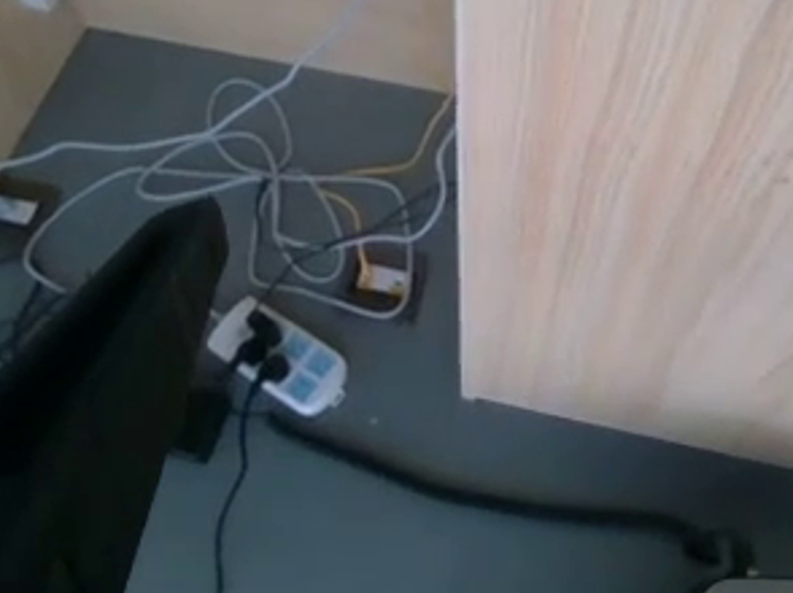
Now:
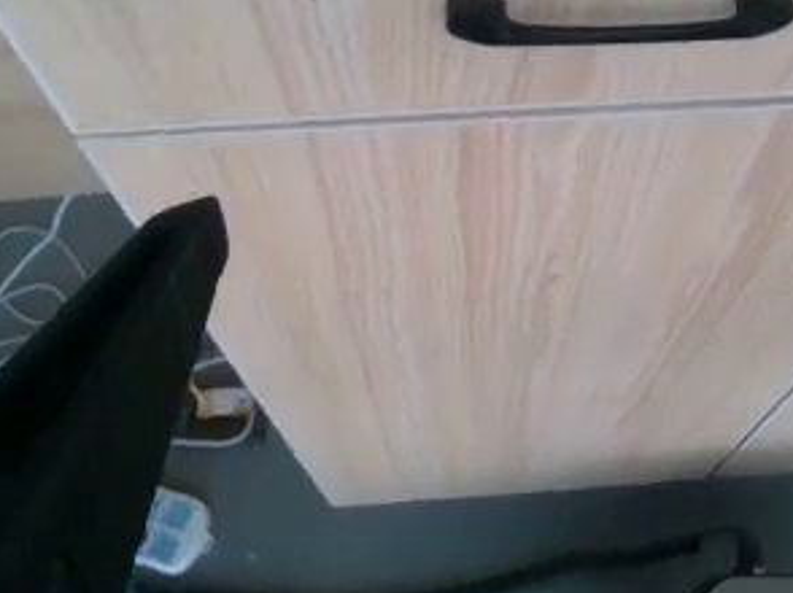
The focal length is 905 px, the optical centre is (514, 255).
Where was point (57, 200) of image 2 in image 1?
[285, 66]
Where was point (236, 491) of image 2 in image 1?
[375, 359]
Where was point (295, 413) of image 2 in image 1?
[486, 274]
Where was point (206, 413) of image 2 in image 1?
[365, 285]
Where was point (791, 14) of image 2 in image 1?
out of view
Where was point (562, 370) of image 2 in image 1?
[742, 293]
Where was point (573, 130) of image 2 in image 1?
out of view
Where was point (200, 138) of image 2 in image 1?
out of view
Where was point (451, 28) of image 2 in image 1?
out of view
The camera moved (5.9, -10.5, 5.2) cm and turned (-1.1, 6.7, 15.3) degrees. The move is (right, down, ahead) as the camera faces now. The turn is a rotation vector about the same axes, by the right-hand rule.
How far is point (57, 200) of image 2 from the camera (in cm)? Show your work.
In image 1: (285, 66)
Lens distortion: small
Without the rotation = (285, 66) rotated by (1.1, -6.7, -15.3) degrees = (122, 125)
Disparity in y = 125 − 200 = -75 px
Pixels from centre = 125 − 255 = -130 px
Depth = (focal length × move down − pixels from centre × move ahead) ÷ disparity = (905 × (-10.5) − (-130) × 5.2) ÷ (-75) = (-9502.5 − (-676)) ÷ (-75) = -8826.5 ÷ (-75) = 117.7 cm
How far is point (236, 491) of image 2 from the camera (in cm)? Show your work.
In image 1: (375, 359)
Lens distortion: small
Without the rotation = (375, 359) rotated by (1.1, -6.7, -15.3) degrees = (297, 392)
Disparity in y = 392 − 491 = -99 px
Pixels from centre = 392 − 255 = 137 px
Depth = (focal length × move down − pixels from centre × move ahead) ÷ disparity = (905 × (-10.5) − 137 × 5.2) ÷ (-99) = (-9502.5 − 712.4) ÷ (-99) = -10214.9 ÷ (-99) = 103.2 cm
